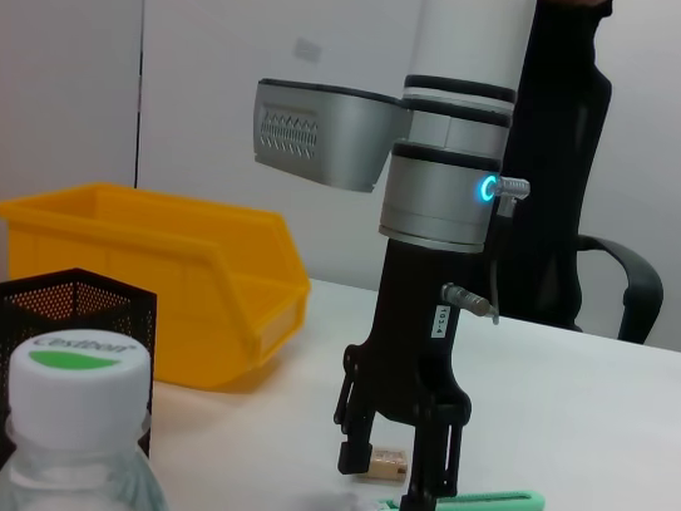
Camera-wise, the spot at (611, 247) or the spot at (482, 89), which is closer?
The spot at (482, 89)
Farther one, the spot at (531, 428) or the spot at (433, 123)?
The spot at (531, 428)
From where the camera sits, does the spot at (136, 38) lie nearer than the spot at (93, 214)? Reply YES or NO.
NO
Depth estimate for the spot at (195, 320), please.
About 55.1 cm
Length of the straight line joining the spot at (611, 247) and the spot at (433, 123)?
About 132.9 cm
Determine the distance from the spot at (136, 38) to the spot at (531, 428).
About 61.4 cm
